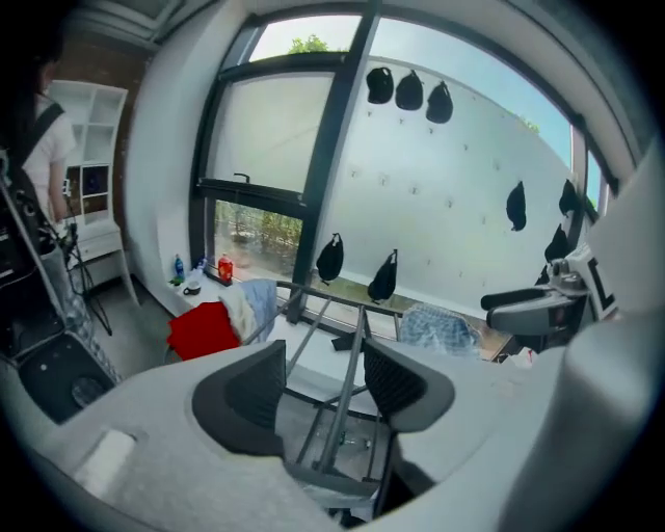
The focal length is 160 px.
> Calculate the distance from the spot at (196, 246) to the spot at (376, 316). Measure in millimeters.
The straight-line distance between the spot at (196, 246) and the spot at (376, 316) is 1432 mm.
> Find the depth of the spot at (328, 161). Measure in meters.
From the lens, the spot at (328, 161) is about 0.612 m away.
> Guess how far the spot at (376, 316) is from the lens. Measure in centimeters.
Seen from the camera, the spot at (376, 316) lies at a depth of 98.5 cm.
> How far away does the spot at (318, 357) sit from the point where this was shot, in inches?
Looking through the camera, the spot at (318, 357) is about 29.9 in away.
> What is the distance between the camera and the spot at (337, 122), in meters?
The estimated depth of the spot at (337, 122) from the camera is 0.542 m.
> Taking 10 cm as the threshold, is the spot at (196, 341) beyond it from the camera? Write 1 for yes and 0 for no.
1
